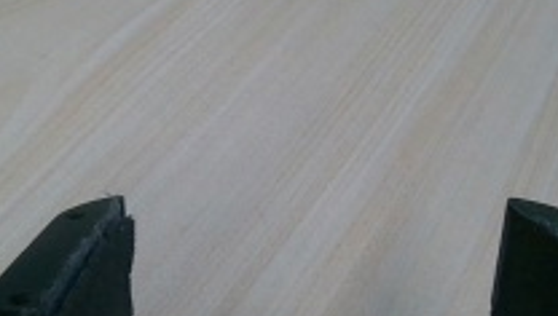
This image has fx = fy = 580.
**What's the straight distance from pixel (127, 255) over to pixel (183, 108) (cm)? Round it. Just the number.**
8

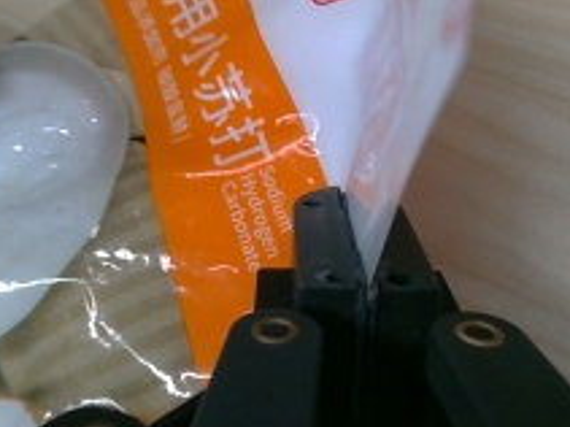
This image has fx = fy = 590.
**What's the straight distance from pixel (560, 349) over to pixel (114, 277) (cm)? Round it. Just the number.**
8

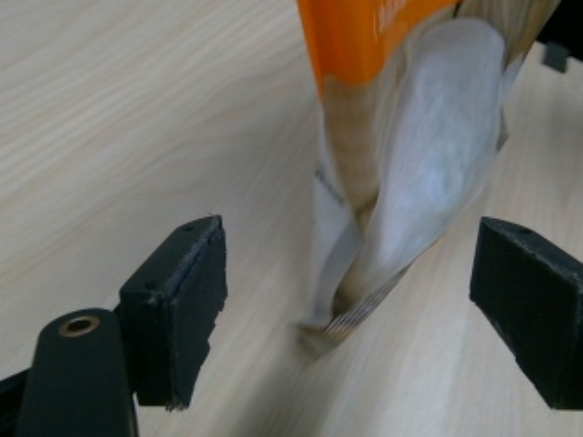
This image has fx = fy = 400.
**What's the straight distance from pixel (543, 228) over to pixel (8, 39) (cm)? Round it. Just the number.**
30

